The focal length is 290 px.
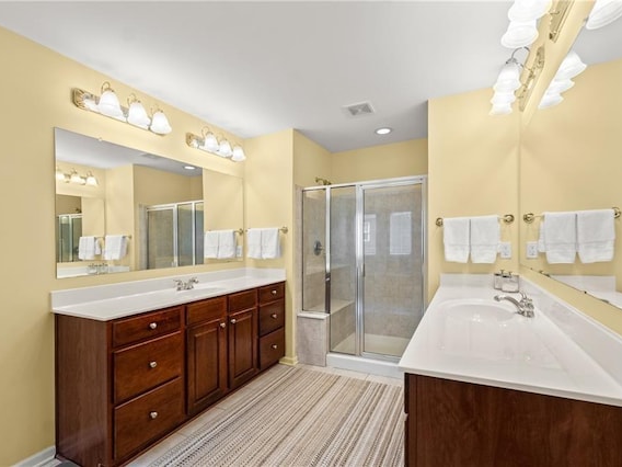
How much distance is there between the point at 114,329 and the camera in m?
1.62

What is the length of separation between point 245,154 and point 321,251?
54.0 inches

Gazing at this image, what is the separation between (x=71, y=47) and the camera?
180 cm

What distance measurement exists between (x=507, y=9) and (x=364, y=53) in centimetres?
76

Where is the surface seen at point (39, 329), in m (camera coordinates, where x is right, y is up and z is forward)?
(-1.55, -0.55, 1.75)

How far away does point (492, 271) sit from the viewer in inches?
83.6

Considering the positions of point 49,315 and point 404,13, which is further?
point 49,315

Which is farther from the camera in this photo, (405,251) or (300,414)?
(405,251)

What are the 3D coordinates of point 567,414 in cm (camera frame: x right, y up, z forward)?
(67, -47, 74)

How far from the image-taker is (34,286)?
173 cm

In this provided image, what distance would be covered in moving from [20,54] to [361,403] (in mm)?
3076

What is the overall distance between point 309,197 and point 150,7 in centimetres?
202

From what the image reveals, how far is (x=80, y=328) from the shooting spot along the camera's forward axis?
170 centimetres

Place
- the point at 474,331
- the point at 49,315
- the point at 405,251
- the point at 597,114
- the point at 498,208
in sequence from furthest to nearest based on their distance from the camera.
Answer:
1. the point at 405,251
2. the point at 498,208
3. the point at 49,315
4. the point at 474,331
5. the point at 597,114

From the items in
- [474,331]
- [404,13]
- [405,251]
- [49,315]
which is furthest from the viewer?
[405,251]

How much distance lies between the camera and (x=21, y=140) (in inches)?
67.0

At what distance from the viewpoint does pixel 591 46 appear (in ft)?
3.20

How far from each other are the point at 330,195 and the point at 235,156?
105 cm

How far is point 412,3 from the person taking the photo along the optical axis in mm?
1446

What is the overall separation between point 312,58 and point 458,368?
189 centimetres

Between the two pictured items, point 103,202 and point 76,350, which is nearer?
point 76,350

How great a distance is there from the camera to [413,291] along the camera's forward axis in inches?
109

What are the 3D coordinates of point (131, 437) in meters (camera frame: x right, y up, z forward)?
(-0.99, -1.13, 1.68)
